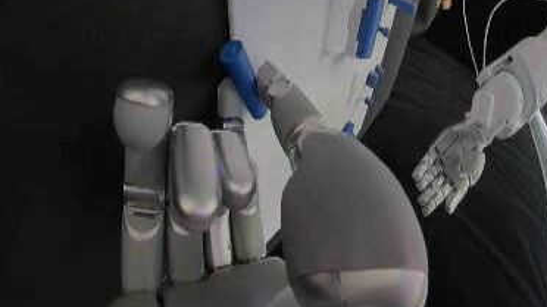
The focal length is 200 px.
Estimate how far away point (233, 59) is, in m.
0.11
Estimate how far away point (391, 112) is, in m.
1.20
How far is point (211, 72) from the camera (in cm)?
12.1
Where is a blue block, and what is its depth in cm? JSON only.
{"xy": [234, 59], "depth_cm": 10.7}
